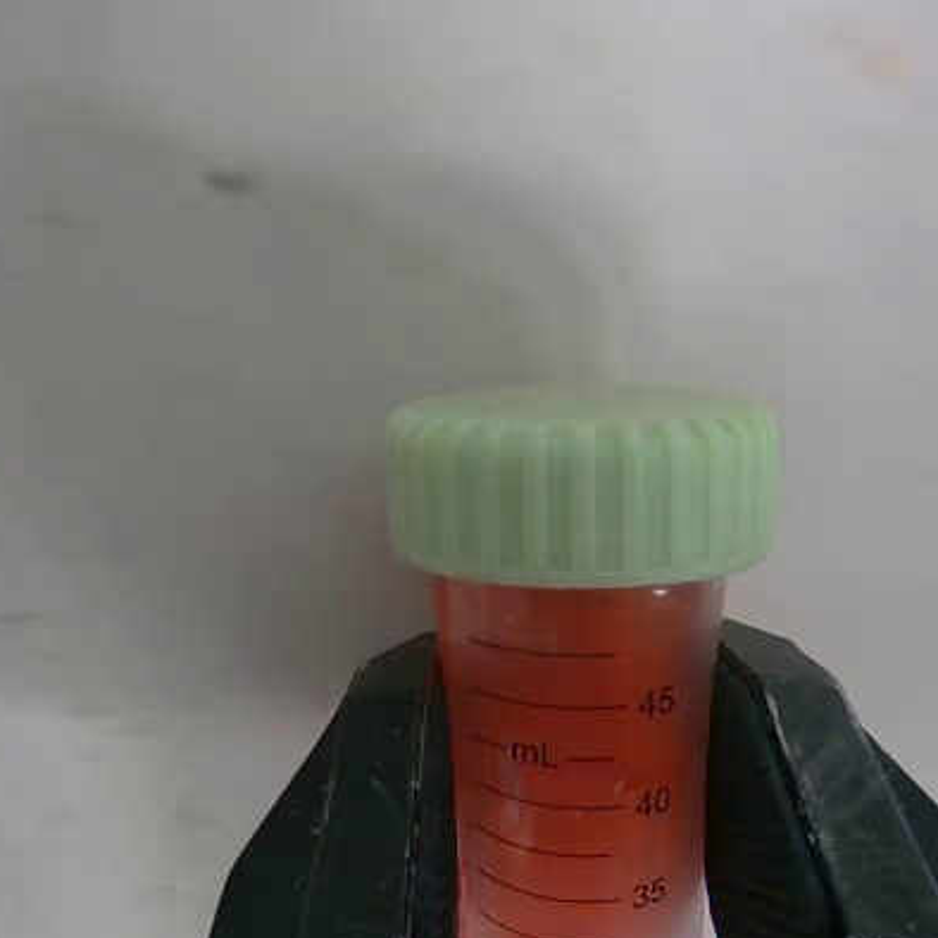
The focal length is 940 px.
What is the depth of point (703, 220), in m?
0.093
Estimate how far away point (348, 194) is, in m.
0.086
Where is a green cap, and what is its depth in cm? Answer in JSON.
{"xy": [546, 486], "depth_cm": 7.2}
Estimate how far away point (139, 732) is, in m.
0.100
